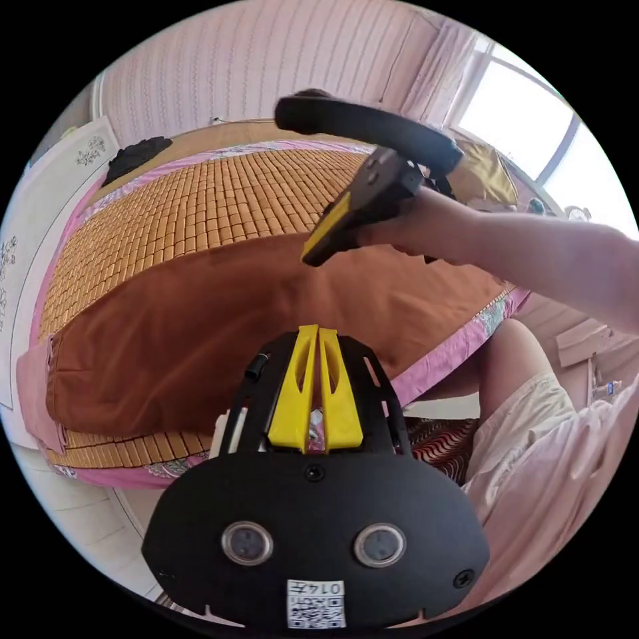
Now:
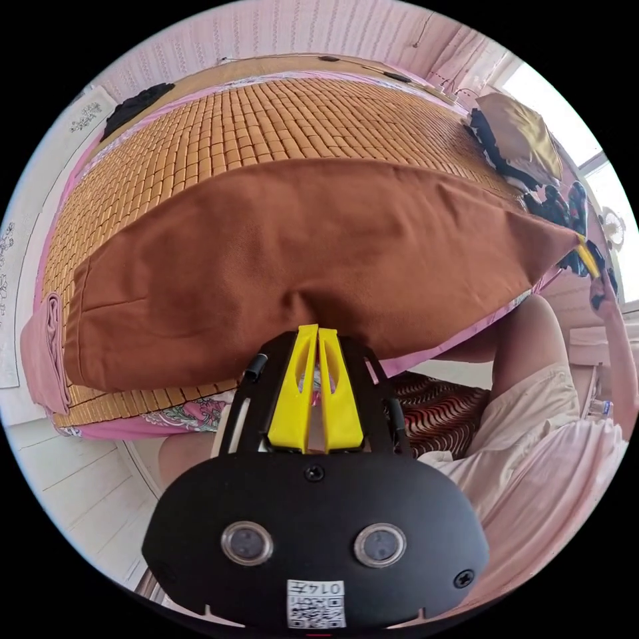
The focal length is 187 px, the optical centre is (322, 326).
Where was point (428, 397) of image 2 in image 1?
[421, 437]
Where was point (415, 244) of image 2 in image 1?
[384, 304]
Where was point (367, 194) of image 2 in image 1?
[340, 266]
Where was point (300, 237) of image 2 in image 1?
[286, 311]
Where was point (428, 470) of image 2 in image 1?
on the gripper
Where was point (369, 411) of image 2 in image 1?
on the gripper
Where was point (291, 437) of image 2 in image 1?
on the gripper
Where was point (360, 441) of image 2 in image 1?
on the gripper
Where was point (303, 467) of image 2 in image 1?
on the gripper
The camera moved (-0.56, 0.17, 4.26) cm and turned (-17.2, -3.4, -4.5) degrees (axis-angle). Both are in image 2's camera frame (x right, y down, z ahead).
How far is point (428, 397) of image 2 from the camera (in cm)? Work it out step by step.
Match in image 1: (421, 437)
Lens distortion: too large to triangulate
Depth ≈ 43.4 cm
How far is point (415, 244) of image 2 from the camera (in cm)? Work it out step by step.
Match in image 1: (384, 304)
Lens distortion: too large to triangulate
Depth ≈ 24.1 cm
